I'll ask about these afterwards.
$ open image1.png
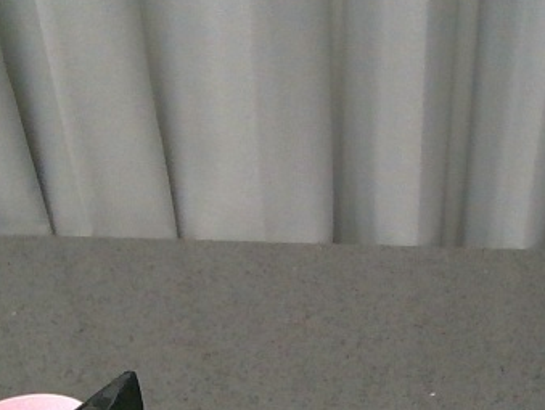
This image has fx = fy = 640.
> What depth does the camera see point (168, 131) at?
Somewhere near 696 mm.
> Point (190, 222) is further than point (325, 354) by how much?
200 mm farther.
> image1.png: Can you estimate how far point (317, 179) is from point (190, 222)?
I get 158 mm.
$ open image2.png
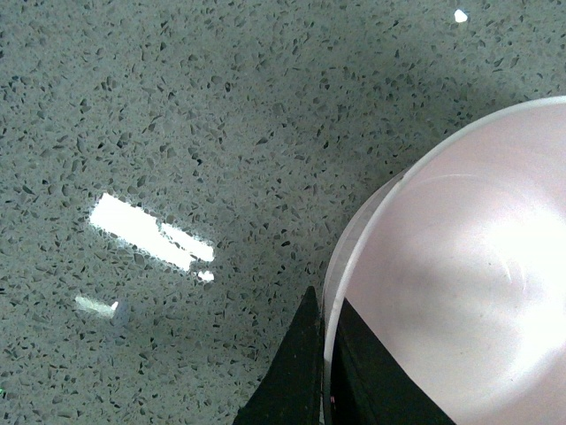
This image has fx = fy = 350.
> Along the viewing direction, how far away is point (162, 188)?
Estimated at 117 mm.
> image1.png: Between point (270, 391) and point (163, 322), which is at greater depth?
I think point (163, 322).
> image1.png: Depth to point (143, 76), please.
I'd say 662 mm.
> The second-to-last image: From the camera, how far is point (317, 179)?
About 688 mm from the camera.
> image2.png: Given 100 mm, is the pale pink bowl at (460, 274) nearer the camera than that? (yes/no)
No
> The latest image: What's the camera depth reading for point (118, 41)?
Maybe 113 mm.
